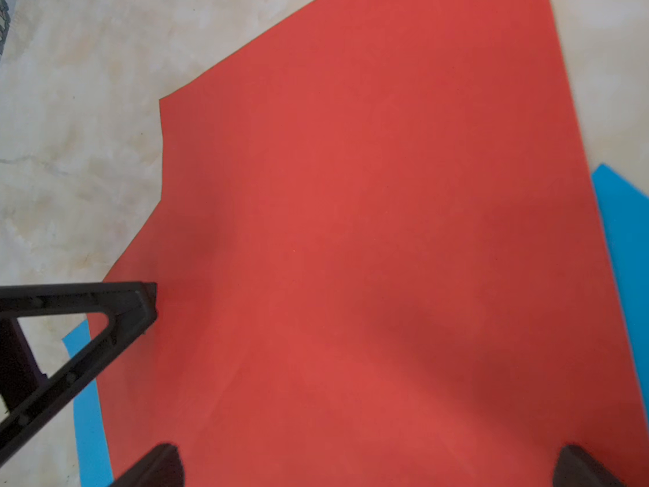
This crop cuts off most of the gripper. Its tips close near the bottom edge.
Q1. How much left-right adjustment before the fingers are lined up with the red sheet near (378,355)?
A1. right by 2 mm

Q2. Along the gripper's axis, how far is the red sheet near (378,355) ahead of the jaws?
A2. roughly 37 mm

